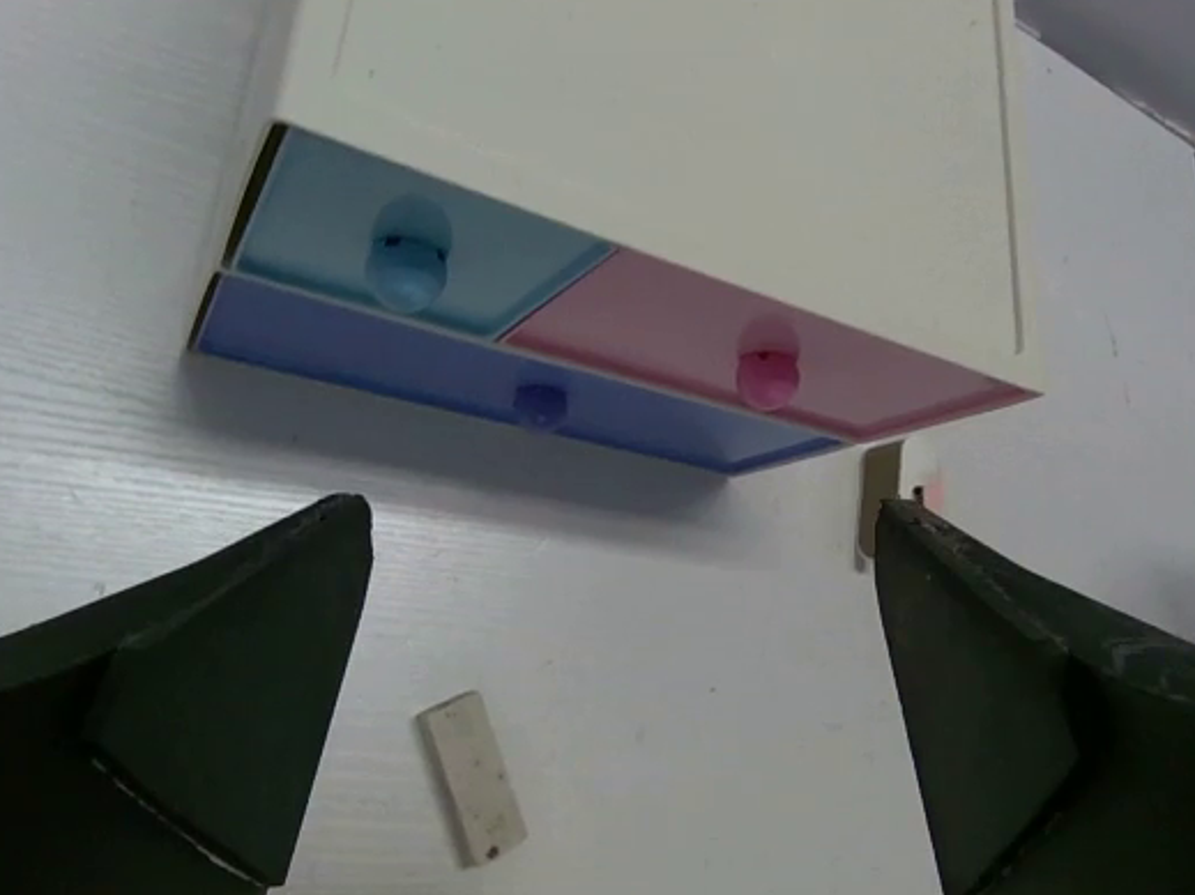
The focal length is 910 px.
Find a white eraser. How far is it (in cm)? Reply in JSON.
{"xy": [473, 776], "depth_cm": 30.8}
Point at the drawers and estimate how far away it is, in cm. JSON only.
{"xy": [760, 366], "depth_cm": 27.2}
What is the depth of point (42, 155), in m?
0.29
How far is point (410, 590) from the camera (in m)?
0.32
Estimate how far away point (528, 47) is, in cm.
20.9
